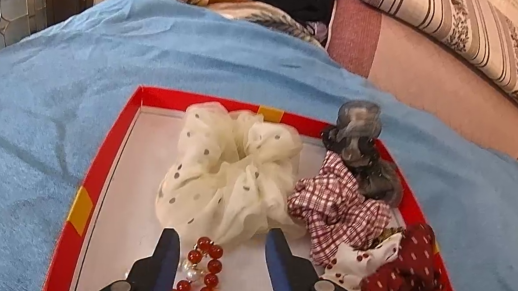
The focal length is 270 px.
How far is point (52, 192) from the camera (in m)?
0.17
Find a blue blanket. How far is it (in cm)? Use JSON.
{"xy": [29, 127], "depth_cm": 20.6}
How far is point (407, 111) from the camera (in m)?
0.44
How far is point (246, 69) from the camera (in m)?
0.37
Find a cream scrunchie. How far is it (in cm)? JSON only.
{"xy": [226, 188], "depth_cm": 15.8}
